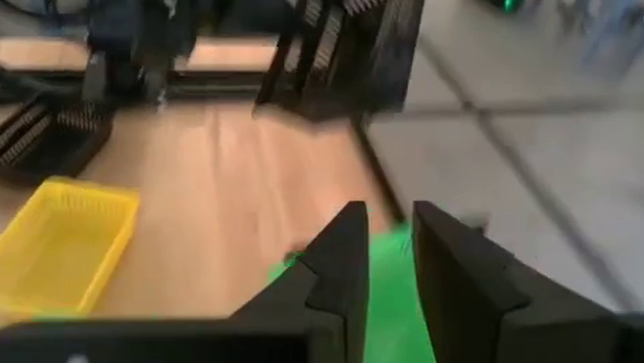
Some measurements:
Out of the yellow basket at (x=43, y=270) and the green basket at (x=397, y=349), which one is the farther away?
the yellow basket

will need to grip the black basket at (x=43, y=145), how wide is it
0.158 m

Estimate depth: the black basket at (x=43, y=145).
0.636 m

